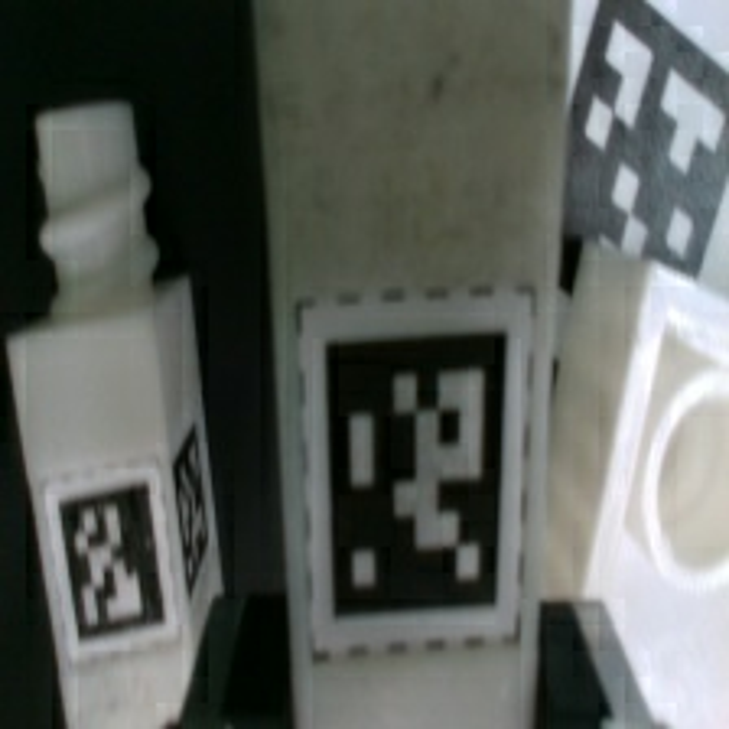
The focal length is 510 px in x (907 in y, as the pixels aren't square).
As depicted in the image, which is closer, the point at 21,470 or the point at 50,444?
the point at 50,444

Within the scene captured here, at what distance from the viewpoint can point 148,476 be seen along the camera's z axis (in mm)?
114

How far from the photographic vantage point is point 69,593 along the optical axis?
0.379 ft

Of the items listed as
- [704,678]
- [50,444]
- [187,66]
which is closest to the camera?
[50,444]

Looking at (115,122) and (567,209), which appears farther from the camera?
(567,209)

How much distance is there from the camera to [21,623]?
0.480 feet

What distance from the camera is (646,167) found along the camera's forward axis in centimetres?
14.4

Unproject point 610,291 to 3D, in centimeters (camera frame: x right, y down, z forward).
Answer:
(6.0, -0.9, 12.8)

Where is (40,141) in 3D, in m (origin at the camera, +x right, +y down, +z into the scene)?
(-0.072, -0.027, 0.113)

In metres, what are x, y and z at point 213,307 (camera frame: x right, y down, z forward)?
(-0.042, -0.008, 0.140)

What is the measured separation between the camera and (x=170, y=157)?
0.13 metres

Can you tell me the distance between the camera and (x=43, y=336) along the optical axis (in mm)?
109

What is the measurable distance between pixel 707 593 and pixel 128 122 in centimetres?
17.8

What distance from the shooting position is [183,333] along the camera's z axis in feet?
0.43

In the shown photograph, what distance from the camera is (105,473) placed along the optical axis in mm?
113

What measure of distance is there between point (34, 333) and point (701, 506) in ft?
0.55

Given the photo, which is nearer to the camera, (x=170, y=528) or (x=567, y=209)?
(x=170, y=528)

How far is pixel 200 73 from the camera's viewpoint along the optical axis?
0.433 ft

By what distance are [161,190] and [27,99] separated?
0.03 meters

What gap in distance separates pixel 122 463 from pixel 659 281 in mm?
121

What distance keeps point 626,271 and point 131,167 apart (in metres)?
0.12

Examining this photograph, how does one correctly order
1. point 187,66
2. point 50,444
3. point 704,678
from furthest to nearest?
point 704,678 > point 187,66 > point 50,444

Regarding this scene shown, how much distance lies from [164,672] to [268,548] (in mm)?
36
